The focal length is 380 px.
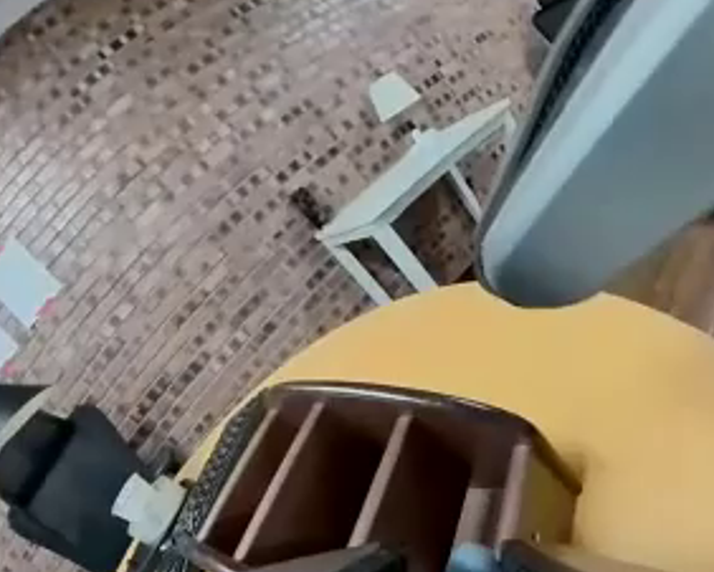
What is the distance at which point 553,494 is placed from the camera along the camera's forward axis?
0.144m

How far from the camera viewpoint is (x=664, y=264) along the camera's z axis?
46.83 inches

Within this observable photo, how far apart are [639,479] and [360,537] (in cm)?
14.0

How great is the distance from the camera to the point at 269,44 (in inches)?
67.36

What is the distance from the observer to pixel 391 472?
0.149 m

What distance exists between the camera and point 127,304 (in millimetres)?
1530

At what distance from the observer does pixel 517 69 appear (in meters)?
2.267

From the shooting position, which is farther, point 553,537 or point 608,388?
point 608,388

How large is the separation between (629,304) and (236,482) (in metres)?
0.287

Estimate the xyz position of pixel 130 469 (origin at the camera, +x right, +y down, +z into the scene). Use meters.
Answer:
(-0.833, 0.603, 1.213)

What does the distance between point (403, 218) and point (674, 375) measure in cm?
185.1

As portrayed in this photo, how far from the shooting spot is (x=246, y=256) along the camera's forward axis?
1.703 m

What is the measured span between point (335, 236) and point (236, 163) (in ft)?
1.810

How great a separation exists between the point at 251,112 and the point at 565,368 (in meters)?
1.786

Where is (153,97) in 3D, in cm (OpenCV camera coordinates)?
(-86.4, -79.6, 154.6)

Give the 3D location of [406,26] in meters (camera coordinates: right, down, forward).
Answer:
(0.206, -1.430, 1.962)

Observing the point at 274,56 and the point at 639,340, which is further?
the point at 274,56

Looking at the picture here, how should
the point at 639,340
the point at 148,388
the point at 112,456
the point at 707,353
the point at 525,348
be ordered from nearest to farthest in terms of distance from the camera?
1. the point at 707,353
2. the point at 639,340
3. the point at 525,348
4. the point at 112,456
5. the point at 148,388

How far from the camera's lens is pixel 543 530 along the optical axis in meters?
0.130

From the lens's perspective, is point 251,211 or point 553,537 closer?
point 553,537

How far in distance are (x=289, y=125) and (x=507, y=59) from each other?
1.508 metres

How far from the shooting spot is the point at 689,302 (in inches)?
38.76

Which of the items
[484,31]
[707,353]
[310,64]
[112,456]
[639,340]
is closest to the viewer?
[707,353]
